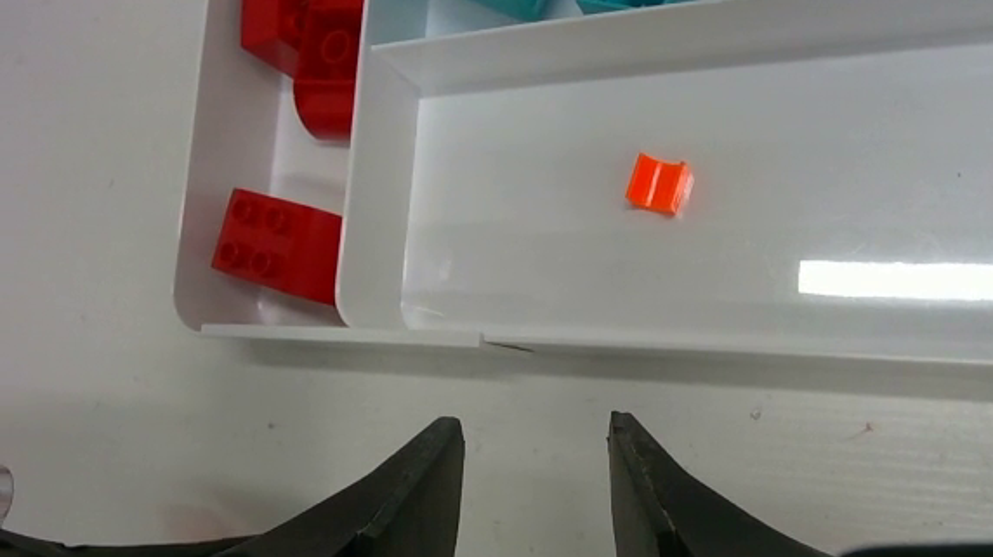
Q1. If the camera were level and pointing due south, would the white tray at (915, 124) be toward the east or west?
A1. west

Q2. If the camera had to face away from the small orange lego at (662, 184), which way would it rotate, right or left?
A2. left

